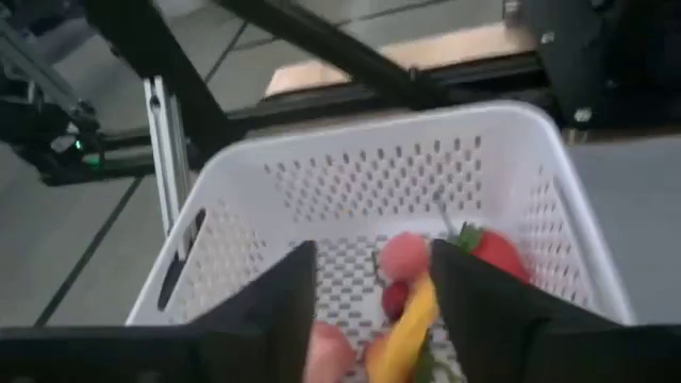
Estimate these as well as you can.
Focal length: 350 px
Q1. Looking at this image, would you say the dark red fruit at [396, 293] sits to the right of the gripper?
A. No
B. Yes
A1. B

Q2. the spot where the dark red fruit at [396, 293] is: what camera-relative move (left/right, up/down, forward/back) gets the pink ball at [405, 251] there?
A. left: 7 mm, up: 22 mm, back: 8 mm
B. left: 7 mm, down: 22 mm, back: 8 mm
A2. B

